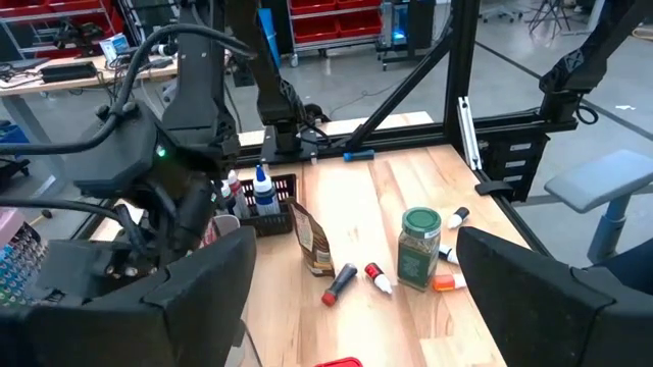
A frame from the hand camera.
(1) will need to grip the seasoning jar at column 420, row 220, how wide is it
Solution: 4.6cm.
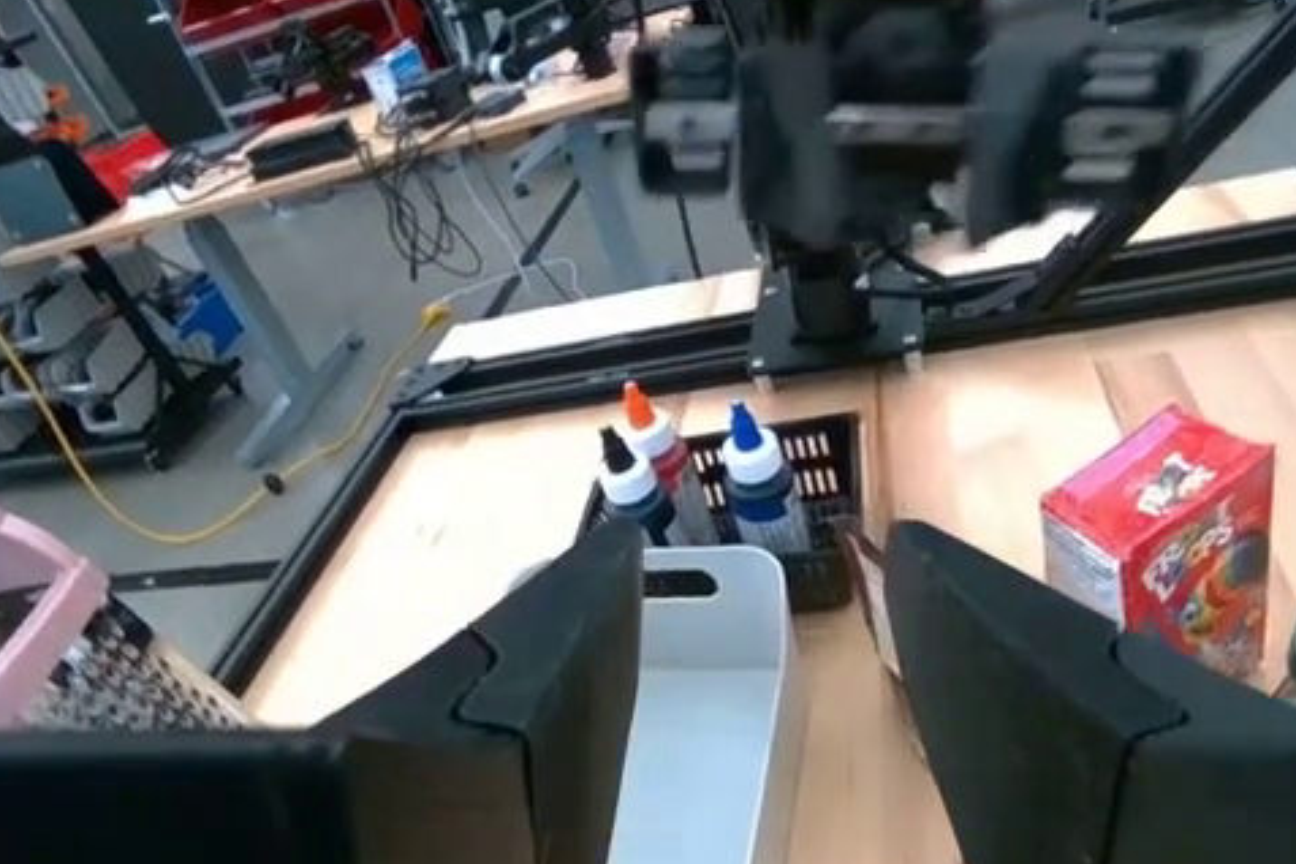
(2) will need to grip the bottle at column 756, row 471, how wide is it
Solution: 3.4cm.
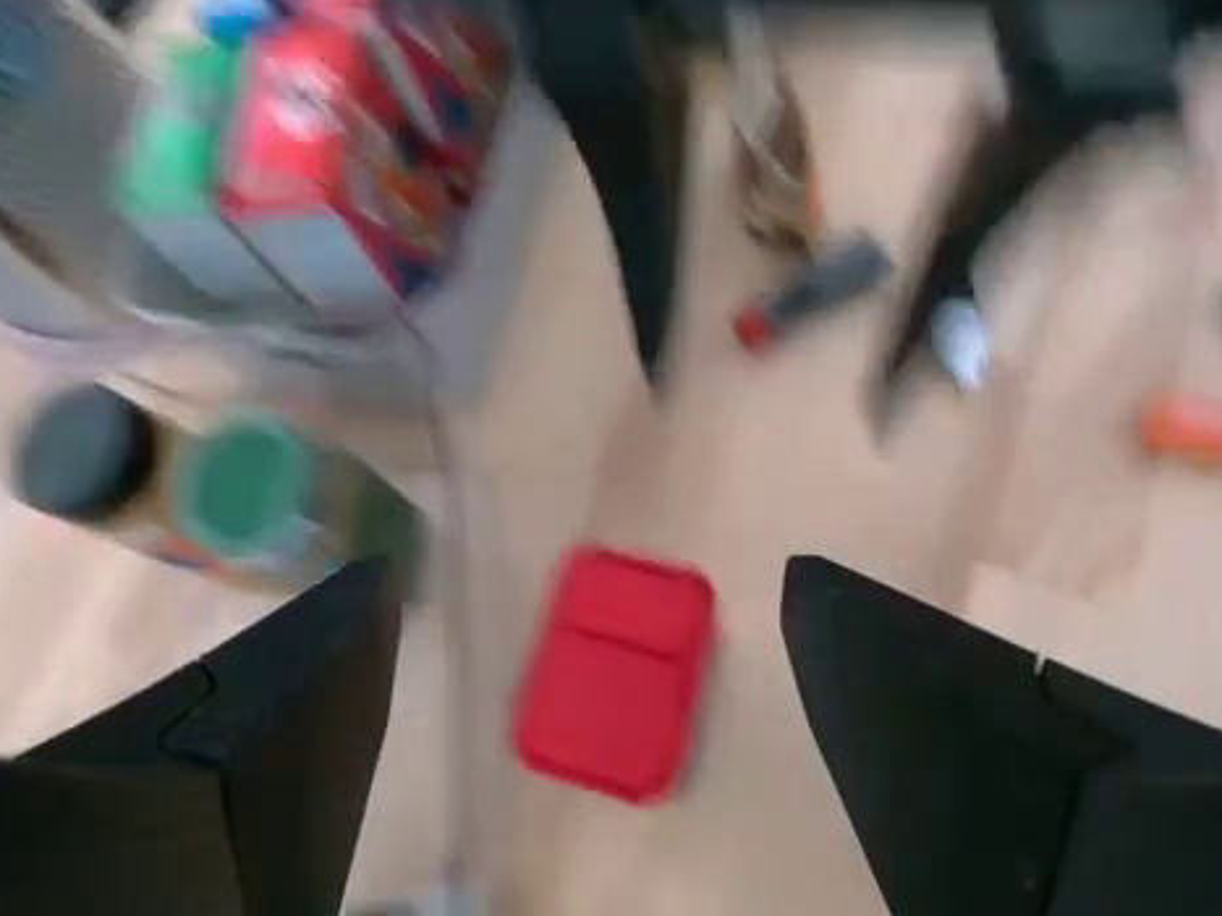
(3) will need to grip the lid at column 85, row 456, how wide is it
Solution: 4.2cm.
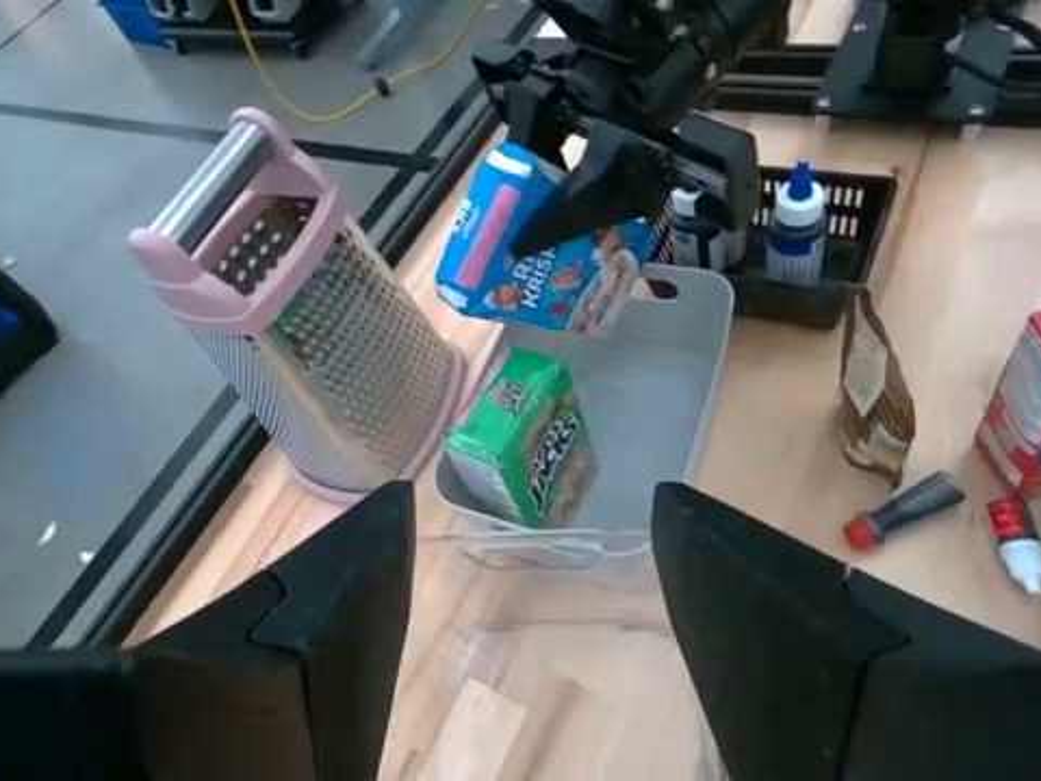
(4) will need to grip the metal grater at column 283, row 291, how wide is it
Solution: 12.1cm.
